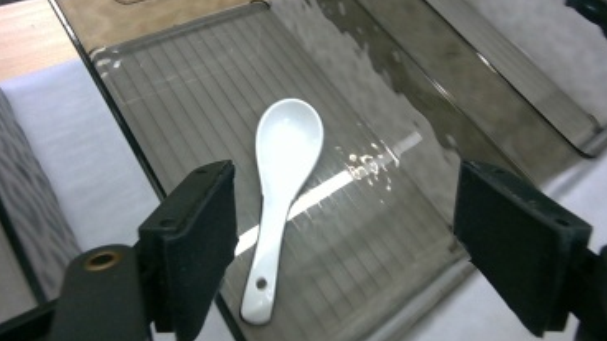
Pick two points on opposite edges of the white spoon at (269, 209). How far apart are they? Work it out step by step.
Real span ≈ 12.9 cm
Edges: (241, 308), (300, 100)
Apparent span = √((300 − 241)² + (308 − 100)²) = 216 px
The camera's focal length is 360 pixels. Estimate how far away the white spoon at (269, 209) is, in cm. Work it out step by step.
Distance = focal length × real span / apparent span = 360 × 12.9 / 216 = 21.5 cm
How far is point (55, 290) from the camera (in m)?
0.128
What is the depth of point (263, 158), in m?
0.224
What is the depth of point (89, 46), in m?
0.250
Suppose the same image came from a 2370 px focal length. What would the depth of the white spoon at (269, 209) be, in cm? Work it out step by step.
Distance = focal length × real span / apparent span = 2370 × 12.9 / 216 = 141.5 cm
